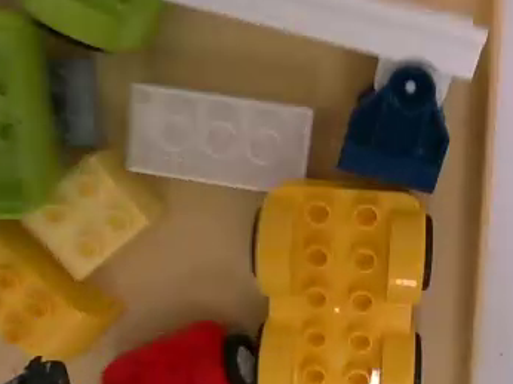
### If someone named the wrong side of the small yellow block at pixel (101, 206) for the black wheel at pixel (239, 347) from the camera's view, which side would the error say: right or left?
left

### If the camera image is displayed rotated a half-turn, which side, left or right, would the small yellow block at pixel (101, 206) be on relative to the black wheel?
right

